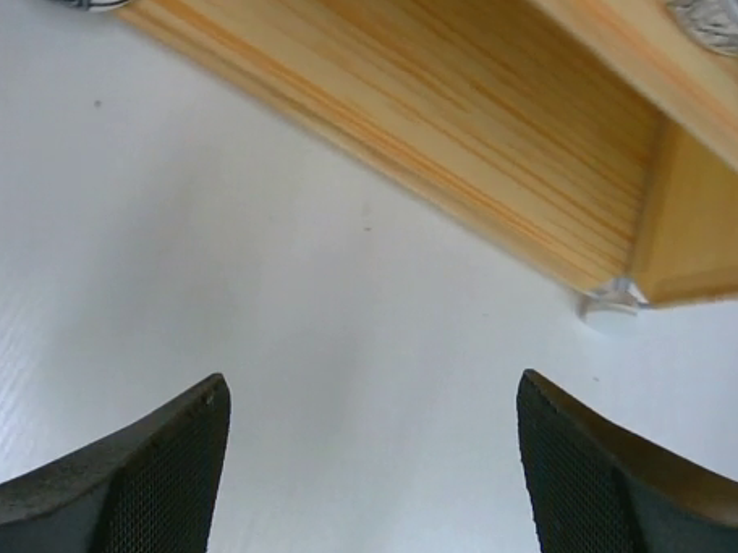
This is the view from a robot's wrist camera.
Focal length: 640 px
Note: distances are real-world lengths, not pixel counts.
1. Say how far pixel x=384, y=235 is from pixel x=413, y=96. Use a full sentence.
A straight line from pixel x=384, y=235 to pixel x=413, y=96 would be 7.7 centimetres long.
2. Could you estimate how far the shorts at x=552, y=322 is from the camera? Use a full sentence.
I'd need a view that shows the shorts, and this one doesn't.
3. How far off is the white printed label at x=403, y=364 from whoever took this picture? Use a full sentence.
The camera can't see the white printed label from here.
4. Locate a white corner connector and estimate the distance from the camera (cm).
x=609, y=301, 38.1 centimetres
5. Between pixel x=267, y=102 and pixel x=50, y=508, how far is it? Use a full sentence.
The segment joining pixel x=50, y=508 and pixel x=267, y=102 has a length of 26.1 centimetres.
